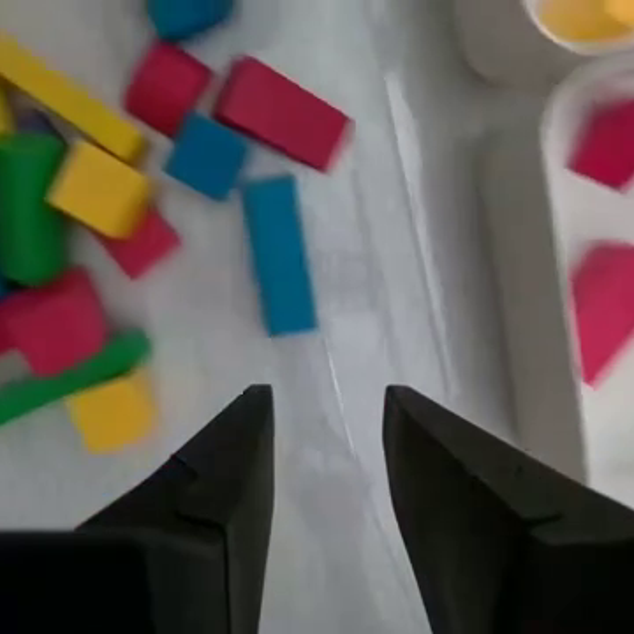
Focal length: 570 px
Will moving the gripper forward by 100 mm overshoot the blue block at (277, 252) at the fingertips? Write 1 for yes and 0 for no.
0
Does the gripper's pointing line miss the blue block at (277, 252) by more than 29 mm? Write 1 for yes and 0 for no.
0
